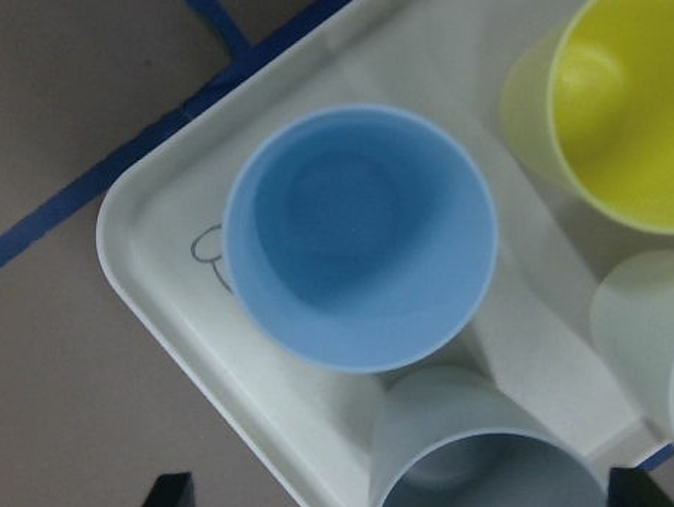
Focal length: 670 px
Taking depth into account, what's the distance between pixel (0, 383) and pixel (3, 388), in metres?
0.002
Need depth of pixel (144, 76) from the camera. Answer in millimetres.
242
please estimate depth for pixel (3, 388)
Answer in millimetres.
259
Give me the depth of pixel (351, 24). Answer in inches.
9.4
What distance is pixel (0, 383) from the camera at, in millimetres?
259
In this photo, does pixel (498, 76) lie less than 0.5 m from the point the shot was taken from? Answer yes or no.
Yes.
